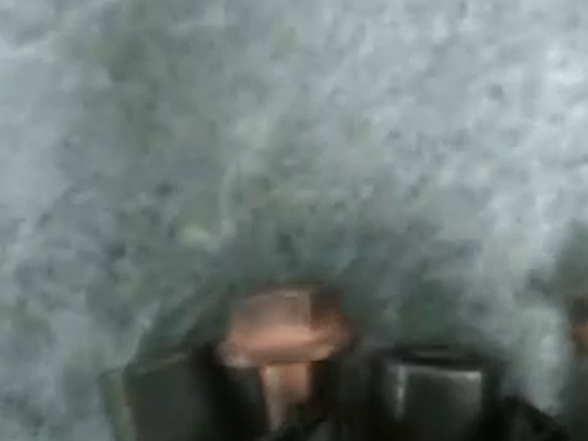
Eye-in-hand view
pixel <543, 113> camera distance = 0.120m
camera depth of the black sleeve @ <426, 405> = 0.106m
distance camera to pixel <128, 354> = 0.139m
which farther pixel <73, 384> vs pixel <386, 407> = Pixel <73, 384>
pixel <216, 79> distance from lens = 0.135m
camera range to pixel <182, 159> = 0.137m
